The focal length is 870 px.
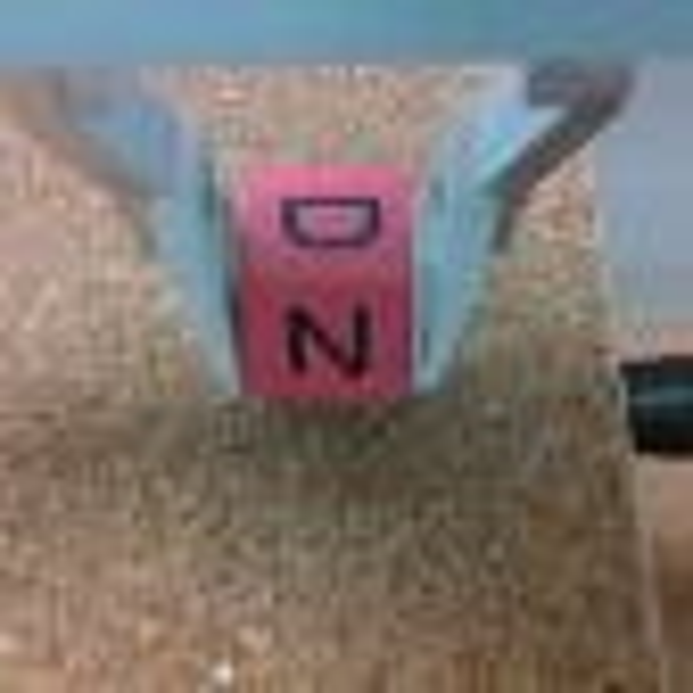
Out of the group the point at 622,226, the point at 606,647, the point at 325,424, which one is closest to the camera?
the point at 606,647

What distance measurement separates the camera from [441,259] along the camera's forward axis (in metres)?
0.158

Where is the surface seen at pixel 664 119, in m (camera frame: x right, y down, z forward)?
(0.154, -0.114, 0.435)

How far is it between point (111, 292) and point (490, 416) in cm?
10.5

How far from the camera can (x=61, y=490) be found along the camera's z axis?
0.190 m

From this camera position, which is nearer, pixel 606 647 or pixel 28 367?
pixel 606 647

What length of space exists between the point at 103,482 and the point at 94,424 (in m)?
0.016

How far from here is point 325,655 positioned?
16.1 centimetres

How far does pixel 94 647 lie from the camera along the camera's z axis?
16.6 centimetres

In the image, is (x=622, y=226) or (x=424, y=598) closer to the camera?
(x=424, y=598)

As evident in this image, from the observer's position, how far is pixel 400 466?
18.6 cm

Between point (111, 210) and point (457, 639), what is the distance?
157 millimetres

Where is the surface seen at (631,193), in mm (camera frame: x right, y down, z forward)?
(137, -77, 435)

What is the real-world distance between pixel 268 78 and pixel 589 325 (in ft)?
0.476

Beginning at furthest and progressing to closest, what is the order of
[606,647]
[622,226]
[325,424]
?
[622,226] > [325,424] > [606,647]

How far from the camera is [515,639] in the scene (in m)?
0.160

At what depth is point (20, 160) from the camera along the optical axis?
0.268 metres

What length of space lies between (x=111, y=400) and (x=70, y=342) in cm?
2.4

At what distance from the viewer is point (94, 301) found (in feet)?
0.743

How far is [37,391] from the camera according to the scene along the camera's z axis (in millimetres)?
209

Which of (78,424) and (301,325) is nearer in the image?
(301,325)

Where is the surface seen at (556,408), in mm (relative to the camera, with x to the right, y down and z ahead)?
(45, 13, 192)

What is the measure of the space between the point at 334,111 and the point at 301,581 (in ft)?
0.520
